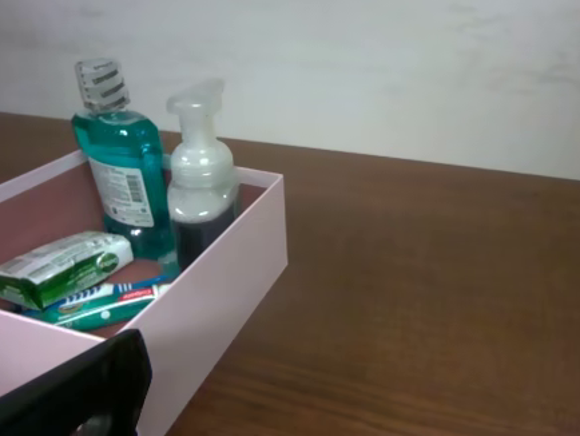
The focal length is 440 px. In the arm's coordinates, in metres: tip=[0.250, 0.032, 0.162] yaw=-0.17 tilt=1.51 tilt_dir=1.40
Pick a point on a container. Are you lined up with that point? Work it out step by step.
Container: at (221, 294)
Spot straight below the gripper: below the picture
Offset right in the picture ≈ -0.086 m
Offset up in the picture ≈ 0.153 m
Picture right, in the arm's axes = (cos(yaw), sin(yaw)) = (cos(-0.17), sin(-0.17)) = (0.986, -0.169)
Picture up, in the arm's axes = (-sin(yaw), cos(yaw)) = (0.169, 0.986)
Move = offset right · picture right + offset up · picture up = -0.086 · (0.986, -0.169) + 0.153 · (0.169, 0.986) = (-0.059, 0.165) m
Target = tip + move = (0.250, 0.032) + (-0.059, 0.165) = (0.191, 0.197) m
Distance to move = √((-0.059)² + 0.165²) = 0.175 m
Lined up (within 0.02 m)? 0.175 ≥ 0.02, so no
